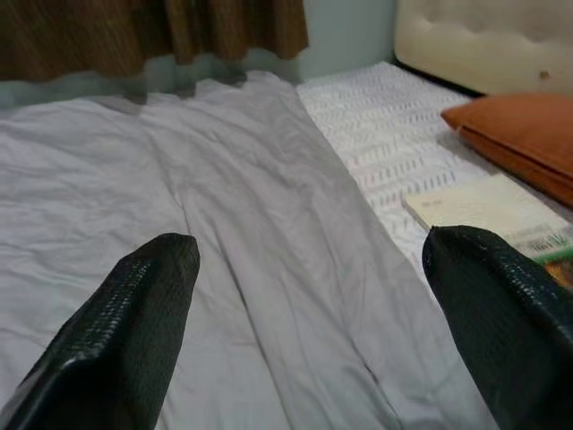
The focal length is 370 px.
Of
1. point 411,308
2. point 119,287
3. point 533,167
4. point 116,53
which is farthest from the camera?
point 116,53

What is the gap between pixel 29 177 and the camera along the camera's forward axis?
67.7 centimetres

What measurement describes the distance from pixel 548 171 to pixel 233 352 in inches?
21.11

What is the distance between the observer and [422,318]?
42.9 cm

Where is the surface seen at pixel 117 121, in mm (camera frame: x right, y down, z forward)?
(-408, -225, 854)

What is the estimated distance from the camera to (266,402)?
1.070ft

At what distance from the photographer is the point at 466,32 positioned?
88.2 cm

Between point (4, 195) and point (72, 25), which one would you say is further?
point (72, 25)

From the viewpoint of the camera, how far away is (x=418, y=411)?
1.193 ft

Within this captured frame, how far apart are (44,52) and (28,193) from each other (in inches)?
16.21

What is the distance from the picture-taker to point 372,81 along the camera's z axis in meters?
1.063

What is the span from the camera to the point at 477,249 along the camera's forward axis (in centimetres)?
7.9

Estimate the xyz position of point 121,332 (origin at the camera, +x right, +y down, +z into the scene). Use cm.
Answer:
(-2.8, 2.0, 6.0)

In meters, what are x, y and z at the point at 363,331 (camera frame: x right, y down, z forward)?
(0.085, 0.134, 0.417)

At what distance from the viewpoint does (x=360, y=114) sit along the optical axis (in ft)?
2.957

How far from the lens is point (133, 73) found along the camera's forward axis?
0.841 meters

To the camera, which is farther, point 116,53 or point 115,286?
point 116,53

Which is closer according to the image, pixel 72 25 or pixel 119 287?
pixel 119 287

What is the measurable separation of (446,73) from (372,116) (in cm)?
27.7

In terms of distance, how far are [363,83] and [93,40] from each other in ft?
2.299

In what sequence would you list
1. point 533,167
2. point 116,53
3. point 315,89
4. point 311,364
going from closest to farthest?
point 311,364 → point 533,167 → point 116,53 → point 315,89

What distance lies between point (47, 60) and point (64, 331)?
1027 millimetres

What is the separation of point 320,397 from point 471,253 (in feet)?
1.035
